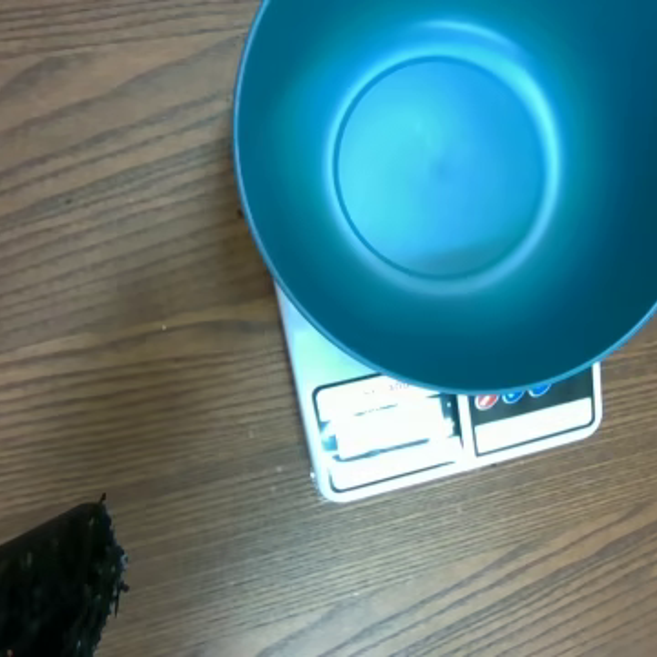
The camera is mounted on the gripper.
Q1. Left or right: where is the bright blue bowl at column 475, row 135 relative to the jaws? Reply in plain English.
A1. To line up with the bright blue bowl at column 475, row 135, the gripper must shift right.

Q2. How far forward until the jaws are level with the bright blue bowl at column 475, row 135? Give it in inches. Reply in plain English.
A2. The axial distance from the jaws to the bright blue bowl at column 475, row 135 is 8.0 inches.

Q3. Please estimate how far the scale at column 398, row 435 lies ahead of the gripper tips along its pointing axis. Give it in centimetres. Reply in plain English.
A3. Looking down the gripper's axis, the fingertips are behind the scale at column 398, row 435 by 16.4 centimetres.

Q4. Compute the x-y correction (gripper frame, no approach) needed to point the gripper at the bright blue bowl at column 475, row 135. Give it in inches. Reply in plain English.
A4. The sideways and vertical offset from the gripper's axis to the bright blue bowl at column 475, row 135 is 1.1 inches to the right and 1.3 inches up.

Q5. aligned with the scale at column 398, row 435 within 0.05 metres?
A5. Nope.

